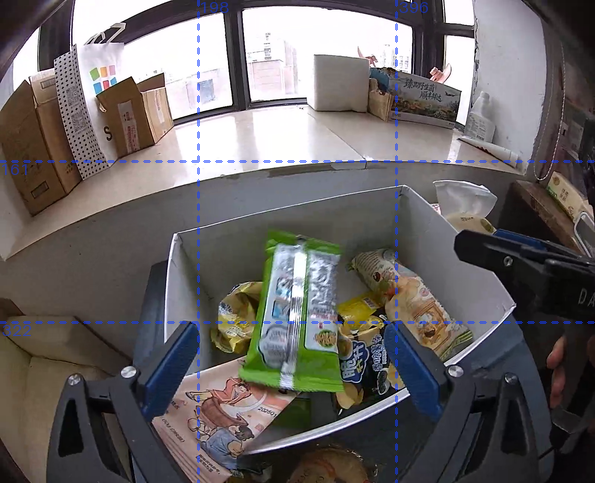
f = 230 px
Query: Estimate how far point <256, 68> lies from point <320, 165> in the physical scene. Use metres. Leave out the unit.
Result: 0.613
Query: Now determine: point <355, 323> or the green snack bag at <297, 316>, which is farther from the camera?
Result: point <355, 323>
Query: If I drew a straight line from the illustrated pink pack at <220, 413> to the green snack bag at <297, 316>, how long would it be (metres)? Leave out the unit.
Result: 0.094
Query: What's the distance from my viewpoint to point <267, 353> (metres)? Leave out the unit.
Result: 0.153
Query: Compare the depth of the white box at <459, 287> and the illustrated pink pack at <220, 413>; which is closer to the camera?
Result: illustrated pink pack
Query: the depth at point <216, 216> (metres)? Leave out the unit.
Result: 0.317
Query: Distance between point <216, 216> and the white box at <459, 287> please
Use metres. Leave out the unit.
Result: 0.334
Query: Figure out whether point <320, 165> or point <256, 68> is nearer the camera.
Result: point <320, 165>
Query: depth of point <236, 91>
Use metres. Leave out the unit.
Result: 0.605
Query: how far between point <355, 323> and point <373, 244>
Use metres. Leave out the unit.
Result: 0.125
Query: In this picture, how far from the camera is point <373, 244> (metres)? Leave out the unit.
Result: 0.312
